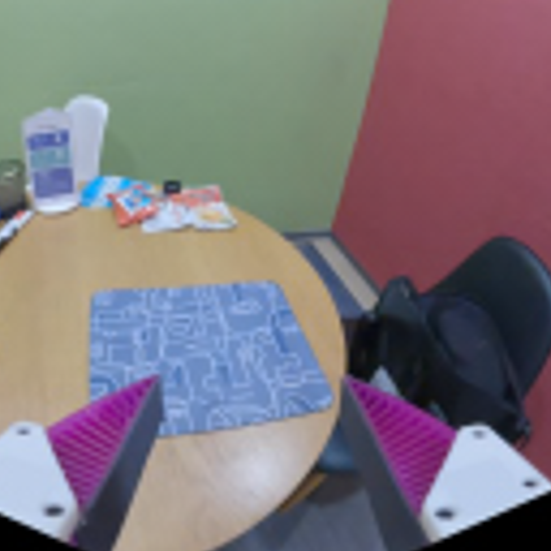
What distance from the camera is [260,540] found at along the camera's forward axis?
90.9 centimetres

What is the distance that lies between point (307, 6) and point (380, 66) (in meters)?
0.473

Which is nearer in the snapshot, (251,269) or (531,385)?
(251,269)

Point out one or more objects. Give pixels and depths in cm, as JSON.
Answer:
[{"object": "blue patterned mouse mat", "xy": [208, 350], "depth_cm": 49.2}, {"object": "dark cup", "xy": [2, 191], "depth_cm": 58.0}, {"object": "round wooden table", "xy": [27, 411], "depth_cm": 35.2}, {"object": "white jug", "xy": [53, 157], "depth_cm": 60.7}, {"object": "black chair", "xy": [523, 286], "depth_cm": 74.7}]

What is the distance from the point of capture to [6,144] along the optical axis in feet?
3.768

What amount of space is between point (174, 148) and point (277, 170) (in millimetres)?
527

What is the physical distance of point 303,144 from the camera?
1739mm

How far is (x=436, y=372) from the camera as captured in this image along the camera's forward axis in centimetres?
56.7

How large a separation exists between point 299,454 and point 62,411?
0.914 ft

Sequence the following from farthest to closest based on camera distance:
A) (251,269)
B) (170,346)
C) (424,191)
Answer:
(424,191) → (251,269) → (170,346)

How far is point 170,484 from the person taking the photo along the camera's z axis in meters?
0.339

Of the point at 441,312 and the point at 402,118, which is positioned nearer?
the point at 441,312

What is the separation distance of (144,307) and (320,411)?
0.286 meters

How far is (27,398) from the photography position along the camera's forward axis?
0.365 meters

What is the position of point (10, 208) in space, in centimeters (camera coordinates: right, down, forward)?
(-53.2, -12.5, 61.4)

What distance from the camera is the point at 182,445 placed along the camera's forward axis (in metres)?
0.380

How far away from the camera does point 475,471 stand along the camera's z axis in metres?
0.082

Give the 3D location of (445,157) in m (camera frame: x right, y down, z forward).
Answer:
(0.688, -0.457, 1.346)
